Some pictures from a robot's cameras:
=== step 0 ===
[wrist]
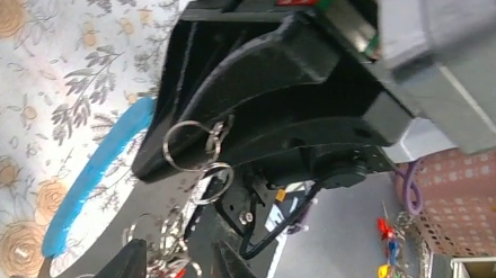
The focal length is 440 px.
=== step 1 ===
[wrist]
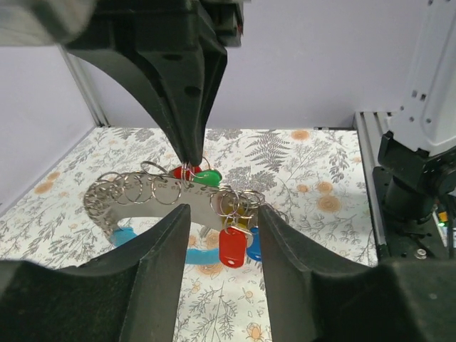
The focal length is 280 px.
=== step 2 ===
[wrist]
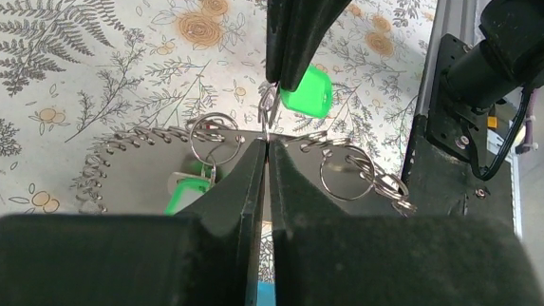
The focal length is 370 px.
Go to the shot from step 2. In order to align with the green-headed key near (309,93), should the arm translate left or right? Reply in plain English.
Right, as far as I can tell.
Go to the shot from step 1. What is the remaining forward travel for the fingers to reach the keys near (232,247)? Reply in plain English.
About 0.015 m.
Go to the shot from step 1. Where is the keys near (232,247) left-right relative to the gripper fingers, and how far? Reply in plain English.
0.006 m to the right, roughly.
